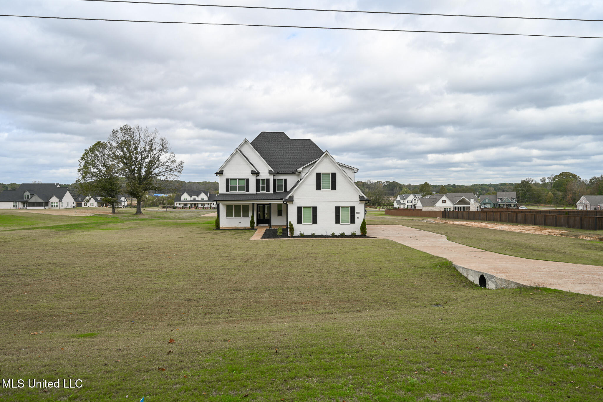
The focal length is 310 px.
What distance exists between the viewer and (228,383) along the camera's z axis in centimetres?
445

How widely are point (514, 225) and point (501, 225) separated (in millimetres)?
2142

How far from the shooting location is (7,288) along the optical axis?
10773mm

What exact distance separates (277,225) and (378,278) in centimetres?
2089

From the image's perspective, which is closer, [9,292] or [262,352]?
[262,352]

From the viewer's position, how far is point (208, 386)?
4383 millimetres

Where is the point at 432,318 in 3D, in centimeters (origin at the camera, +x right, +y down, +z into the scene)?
(309, 278, 738)

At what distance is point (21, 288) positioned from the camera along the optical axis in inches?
422

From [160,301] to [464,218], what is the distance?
49.9 meters

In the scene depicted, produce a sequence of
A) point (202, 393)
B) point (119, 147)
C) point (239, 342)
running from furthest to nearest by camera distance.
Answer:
point (119, 147)
point (239, 342)
point (202, 393)

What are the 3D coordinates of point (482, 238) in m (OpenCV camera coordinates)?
(14.69, 3.02, 25.39)

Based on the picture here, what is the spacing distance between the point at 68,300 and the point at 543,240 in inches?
1165

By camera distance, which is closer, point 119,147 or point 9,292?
point 9,292

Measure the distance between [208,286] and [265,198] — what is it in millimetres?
18717

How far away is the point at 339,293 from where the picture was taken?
10.6m

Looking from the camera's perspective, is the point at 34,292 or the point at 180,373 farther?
the point at 34,292

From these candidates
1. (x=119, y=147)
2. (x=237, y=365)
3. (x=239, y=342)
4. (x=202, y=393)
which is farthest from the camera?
(x=119, y=147)

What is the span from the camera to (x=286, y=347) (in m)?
5.65

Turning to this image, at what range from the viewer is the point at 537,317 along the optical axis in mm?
6816

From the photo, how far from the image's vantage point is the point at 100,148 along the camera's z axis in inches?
2132

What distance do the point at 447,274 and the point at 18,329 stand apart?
13.9 m

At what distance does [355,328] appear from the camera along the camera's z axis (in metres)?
6.78

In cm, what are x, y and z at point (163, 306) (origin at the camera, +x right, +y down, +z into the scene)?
(-408, 311, 925)
